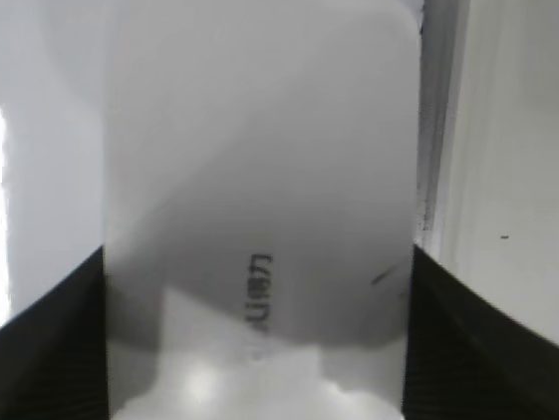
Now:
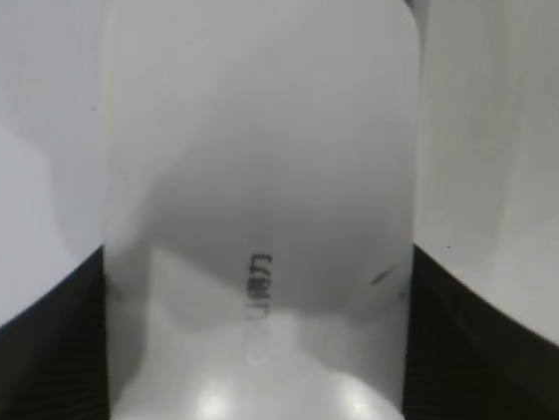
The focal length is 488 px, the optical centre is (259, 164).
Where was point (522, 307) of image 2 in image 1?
[548, 241]
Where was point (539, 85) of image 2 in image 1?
[556, 70]
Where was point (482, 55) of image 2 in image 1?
[514, 48]
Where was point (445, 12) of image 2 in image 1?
[488, 18]
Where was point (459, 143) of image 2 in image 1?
[498, 111]
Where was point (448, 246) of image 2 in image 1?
[490, 190]
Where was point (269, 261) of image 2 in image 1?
moved
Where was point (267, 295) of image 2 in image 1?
moved
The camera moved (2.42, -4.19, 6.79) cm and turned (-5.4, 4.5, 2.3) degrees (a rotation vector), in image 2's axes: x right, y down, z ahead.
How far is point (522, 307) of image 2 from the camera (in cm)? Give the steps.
Same point in image 1: (548, 241)
Lens distortion: small
Corrected for the turn = (548, 241) rotated by (5.4, -4.5, -2.3) degrees = (498, 182)
Disparity in y = 182 − 307 = -125 px
Pixels from centre = 182 − 164 = 18 px
Depth = (focal length × move down − pixels from centre × move ahead) / disparity = (488 × (-4.19) − 18 × 6.79) / (-125) = (-2044.72 − 122.22) / (-125) = -2166.94 / (-125) = 17.3 cm
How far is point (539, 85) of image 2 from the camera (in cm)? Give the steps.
Same point in image 1: (556, 70)
Lens distortion: small
Corrected for the turn = (556, 70) rotated by (5.4, -4.5, -2.3) degrees = (507, 15)
Disparity in y = 15 − 85 = -70 px
Pixels from centre = 15 − 164 = -149 px
Depth = (focal length × move down − pixels from centre × move ahead) / disparity = (488 × (-4.19) − (-149) × 6.79) / (-70) = (-2044.72 − (-1011.71)) / (-70) = -1033.01 / (-70) = 14.8 cm
